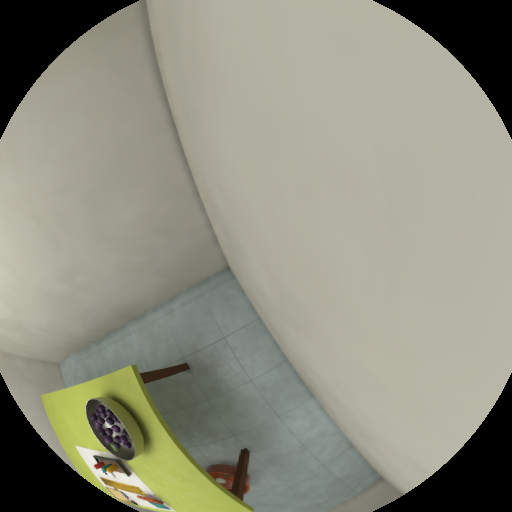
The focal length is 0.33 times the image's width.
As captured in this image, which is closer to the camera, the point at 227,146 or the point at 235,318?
the point at 227,146

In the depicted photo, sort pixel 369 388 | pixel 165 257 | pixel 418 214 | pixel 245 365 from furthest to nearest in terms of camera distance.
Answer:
pixel 245 365 > pixel 165 257 > pixel 369 388 > pixel 418 214

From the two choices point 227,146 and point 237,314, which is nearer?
point 227,146

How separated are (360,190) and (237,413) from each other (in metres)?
1.574

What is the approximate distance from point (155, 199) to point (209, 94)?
0.652 metres

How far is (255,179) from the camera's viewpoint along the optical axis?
0.510 feet

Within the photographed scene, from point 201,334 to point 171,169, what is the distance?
1.226 meters

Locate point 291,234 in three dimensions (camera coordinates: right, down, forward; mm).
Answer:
(32, -19, 150)

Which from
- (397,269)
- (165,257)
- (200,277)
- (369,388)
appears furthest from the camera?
(200,277)

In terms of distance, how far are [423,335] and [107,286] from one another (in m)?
1.315

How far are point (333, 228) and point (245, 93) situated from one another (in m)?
0.117

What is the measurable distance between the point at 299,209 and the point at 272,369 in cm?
136.4

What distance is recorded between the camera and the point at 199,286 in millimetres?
1455

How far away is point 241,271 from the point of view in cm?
74.5

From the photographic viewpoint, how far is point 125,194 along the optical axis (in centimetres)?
52.1

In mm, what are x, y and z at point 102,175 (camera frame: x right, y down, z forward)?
(-571, -299, 393)

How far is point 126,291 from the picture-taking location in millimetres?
959

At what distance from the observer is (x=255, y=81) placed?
6.8 cm

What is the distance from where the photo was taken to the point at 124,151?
0.391 metres

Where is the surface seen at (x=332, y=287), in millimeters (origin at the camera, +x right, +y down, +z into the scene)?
(63, 26, 128)

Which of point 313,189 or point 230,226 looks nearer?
point 313,189

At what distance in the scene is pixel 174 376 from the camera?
107.8 cm

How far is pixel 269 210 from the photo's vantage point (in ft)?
0.544
